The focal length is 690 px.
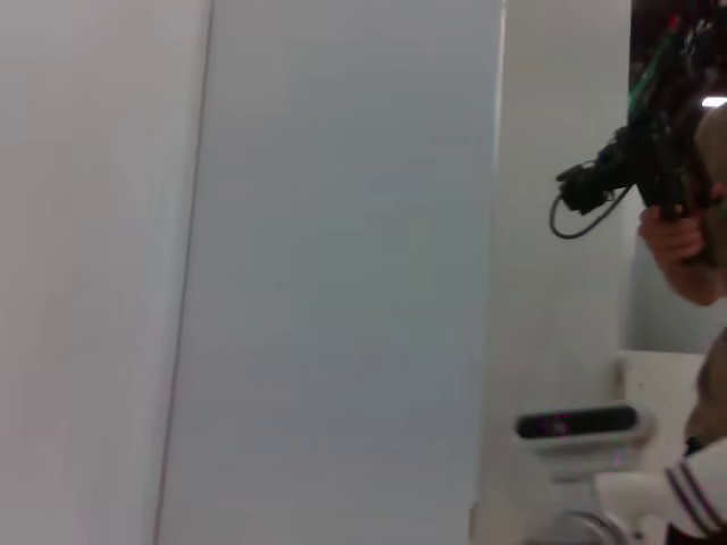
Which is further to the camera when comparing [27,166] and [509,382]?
[509,382]

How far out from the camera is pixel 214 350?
85.0cm

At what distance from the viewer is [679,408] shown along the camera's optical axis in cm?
157.7

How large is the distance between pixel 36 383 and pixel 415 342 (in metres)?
0.40

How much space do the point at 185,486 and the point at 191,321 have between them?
19.8 cm

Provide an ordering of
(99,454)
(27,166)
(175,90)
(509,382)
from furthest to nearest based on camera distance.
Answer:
(509,382) > (175,90) > (99,454) > (27,166)

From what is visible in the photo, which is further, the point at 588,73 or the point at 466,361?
the point at 588,73

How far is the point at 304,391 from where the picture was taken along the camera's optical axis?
0.83 m

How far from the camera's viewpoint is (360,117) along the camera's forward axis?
853mm

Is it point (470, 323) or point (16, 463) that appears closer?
point (16, 463)

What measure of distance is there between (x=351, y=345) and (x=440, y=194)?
8.23 inches

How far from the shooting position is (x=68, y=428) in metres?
0.65

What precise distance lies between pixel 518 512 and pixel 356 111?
121.0cm

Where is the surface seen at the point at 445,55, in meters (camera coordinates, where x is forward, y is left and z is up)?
(0.846, -0.109, 0.269)

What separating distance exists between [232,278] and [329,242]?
13.0cm

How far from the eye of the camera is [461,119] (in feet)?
2.73

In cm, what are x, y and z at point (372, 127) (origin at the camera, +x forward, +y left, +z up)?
(84.9, -2.0, 18.2)

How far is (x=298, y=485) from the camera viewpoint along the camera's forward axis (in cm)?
81.6

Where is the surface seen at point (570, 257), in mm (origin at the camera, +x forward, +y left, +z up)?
(1758, -543, 47)

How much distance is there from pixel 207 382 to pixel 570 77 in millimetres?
1386

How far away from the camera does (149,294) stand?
781mm

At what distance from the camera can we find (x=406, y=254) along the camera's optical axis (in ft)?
2.70

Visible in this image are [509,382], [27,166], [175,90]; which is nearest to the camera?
[27,166]
